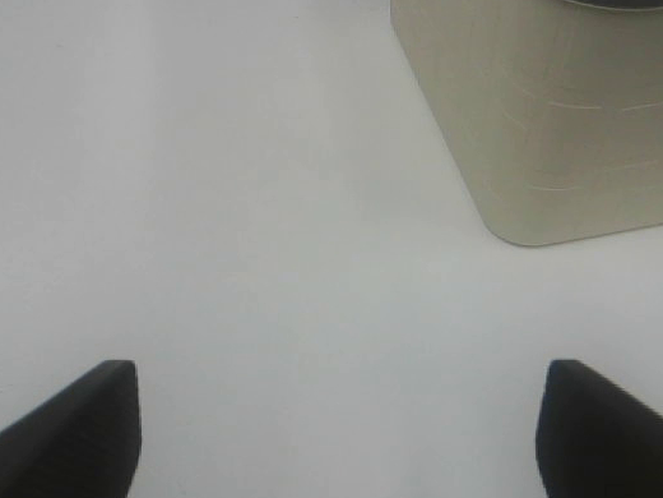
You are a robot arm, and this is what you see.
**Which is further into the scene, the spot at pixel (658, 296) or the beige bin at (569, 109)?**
the spot at pixel (658, 296)

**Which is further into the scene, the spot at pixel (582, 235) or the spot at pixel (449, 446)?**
the spot at pixel (582, 235)

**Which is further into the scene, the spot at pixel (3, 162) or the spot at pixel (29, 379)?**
the spot at pixel (3, 162)

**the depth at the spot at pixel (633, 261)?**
approximately 43.7 centimetres

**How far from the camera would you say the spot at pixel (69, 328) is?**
approximately 41.5 centimetres

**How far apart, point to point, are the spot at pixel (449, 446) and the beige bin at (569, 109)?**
approximately 19.6 centimetres

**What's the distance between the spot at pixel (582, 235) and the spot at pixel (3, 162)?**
approximately 44.0 centimetres

